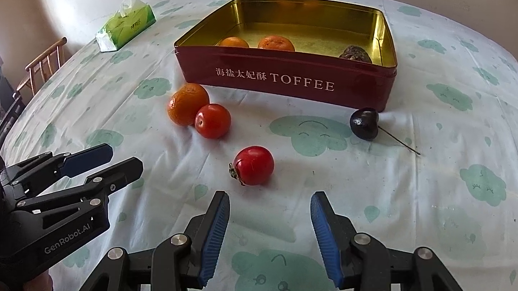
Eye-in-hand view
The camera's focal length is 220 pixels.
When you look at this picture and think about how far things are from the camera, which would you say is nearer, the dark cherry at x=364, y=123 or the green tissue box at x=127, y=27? The dark cherry is nearer.
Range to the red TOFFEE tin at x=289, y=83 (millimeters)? The red TOFFEE tin at x=289, y=83 sits about 208 mm away.
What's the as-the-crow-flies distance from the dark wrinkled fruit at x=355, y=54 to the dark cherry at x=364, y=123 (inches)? Around 3.2 in.
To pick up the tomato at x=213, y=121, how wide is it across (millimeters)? Around 31 mm across.
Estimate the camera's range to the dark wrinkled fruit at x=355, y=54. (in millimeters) Around 203 mm.
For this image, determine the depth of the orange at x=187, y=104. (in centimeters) It's about 18.5 cm away.
